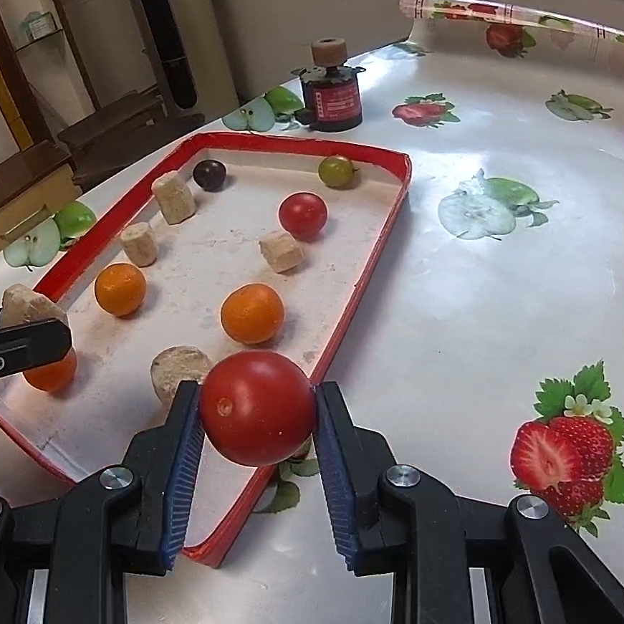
Q1. Cropping away the upper part of the picture bit by bit, which of the beige chunk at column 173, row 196 or the red tomato at column 257, row 400 is the last to remain?
A. the red tomato
B. the beige chunk
A1. A. the red tomato

Q2. If the camera were focused on the red tomato at column 257, row 400, would switching to the beige chunk mean focusing nearer?
A. yes
B. no
A2. B. no

